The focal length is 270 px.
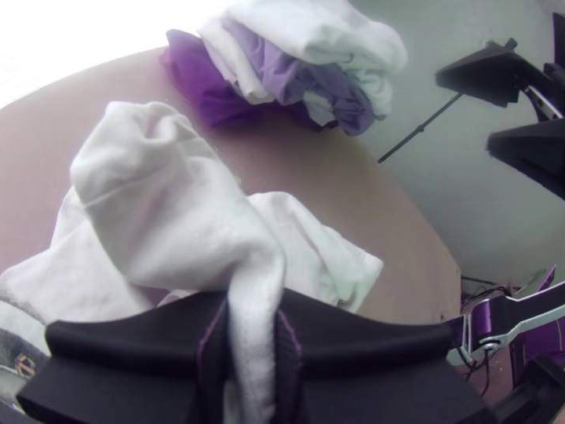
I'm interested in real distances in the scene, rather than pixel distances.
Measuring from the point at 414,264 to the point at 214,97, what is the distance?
401 mm

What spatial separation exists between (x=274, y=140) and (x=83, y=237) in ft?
0.880

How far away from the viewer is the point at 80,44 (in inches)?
9.73

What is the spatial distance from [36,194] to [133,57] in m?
0.241

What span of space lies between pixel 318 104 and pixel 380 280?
10.05 inches

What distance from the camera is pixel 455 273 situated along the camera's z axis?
535 mm

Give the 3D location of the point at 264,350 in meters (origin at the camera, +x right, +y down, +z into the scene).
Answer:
(-0.005, 0.044, 0.078)

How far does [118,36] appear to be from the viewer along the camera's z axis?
29.7 centimetres

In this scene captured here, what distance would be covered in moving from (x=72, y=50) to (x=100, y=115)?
0.152 metres

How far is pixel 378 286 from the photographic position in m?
0.338

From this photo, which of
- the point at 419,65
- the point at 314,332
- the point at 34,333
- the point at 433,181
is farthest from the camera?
the point at 433,181

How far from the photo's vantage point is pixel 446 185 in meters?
1.099

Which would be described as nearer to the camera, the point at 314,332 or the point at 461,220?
the point at 314,332

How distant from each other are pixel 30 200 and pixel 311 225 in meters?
0.221

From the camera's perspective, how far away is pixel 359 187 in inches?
16.68

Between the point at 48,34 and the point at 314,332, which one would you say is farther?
the point at 48,34

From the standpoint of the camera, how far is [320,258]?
0.163 m

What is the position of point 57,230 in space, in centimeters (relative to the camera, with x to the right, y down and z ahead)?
(-16.7, 1.3, 15.1)

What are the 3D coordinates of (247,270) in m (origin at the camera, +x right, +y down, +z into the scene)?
(-0.011, 0.019, 0.087)

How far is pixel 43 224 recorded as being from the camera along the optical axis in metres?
0.148

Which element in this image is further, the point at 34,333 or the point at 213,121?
the point at 213,121

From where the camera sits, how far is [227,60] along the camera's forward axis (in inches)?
10.46

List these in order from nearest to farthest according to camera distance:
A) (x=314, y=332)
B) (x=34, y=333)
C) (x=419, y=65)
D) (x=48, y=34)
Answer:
(x=314, y=332), (x=34, y=333), (x=48, y=34), (x=419, y=65)
